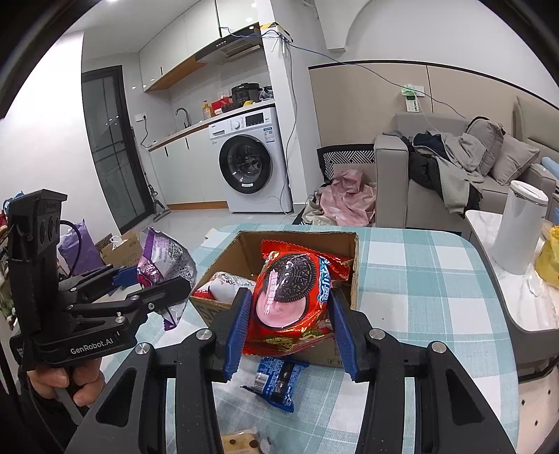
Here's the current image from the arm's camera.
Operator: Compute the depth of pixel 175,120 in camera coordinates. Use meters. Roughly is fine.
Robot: About 2.69 meters.
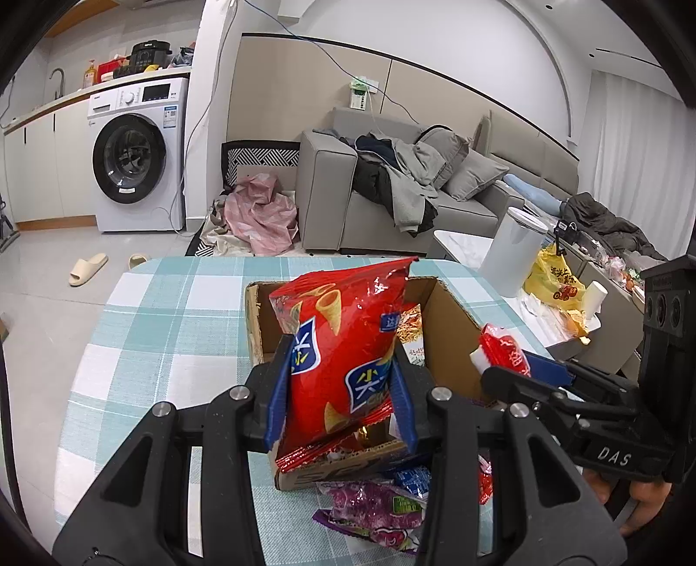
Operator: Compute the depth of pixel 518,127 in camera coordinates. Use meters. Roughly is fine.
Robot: About 2.12 meters.
